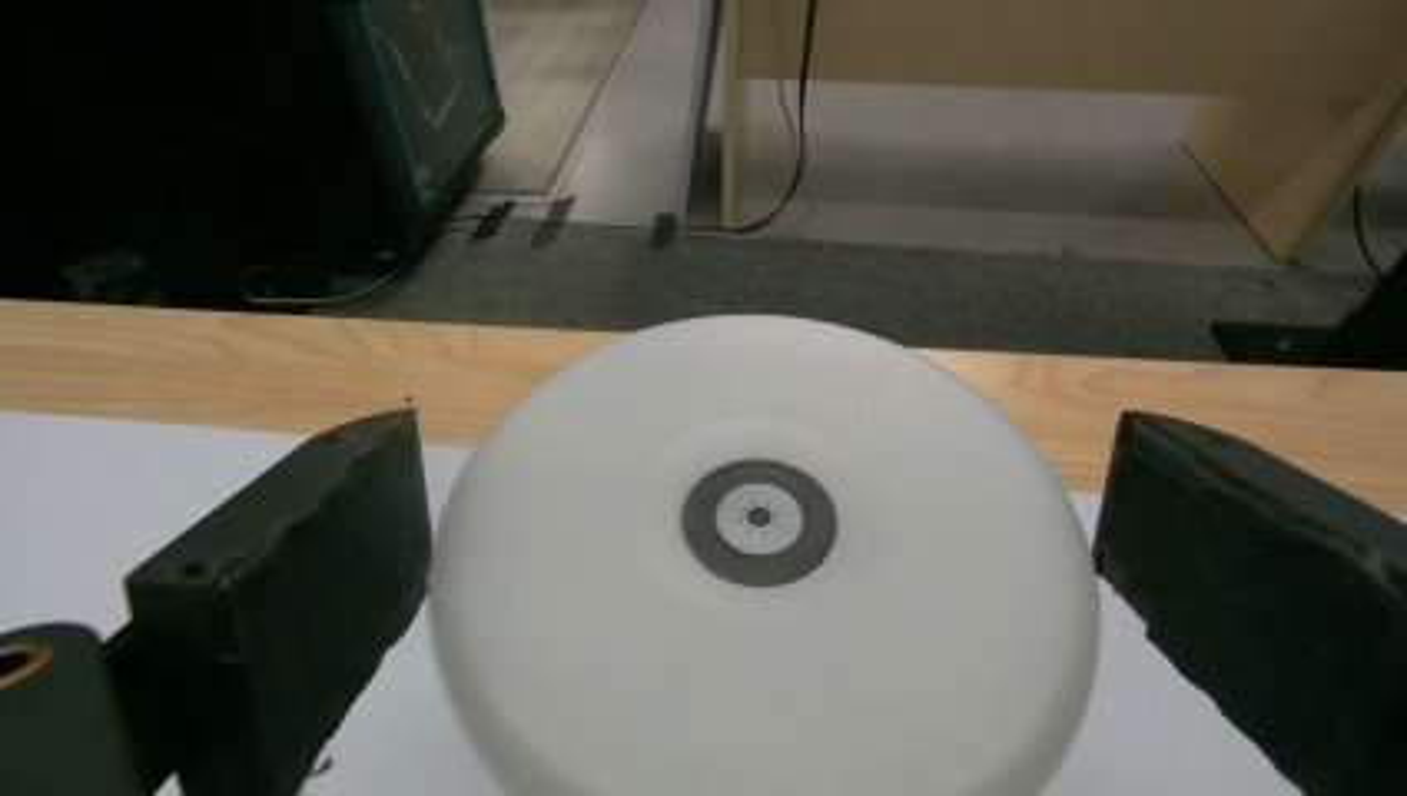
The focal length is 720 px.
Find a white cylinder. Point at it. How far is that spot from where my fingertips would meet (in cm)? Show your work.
Where the fingertips would meet: pixel (758, 452), depth ≈ 11.2 cm
White cylinder: pixel (764, 562), depth ≈ 8.7 cm
Ahead = object depth - fingertip depth = 8.7 - 11.2 = -2.5 cm
Right of the fingertips ≈ -0.1 cm
Down from the fingertips ≈ 1.1 cm
Distance = √(ahead² + right² + down²) = √((-2.5)² + (-0.1)² + 1.1²) = 2.7 cm
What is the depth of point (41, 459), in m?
0.257
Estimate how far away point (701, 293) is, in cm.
143.4
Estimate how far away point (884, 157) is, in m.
1.826
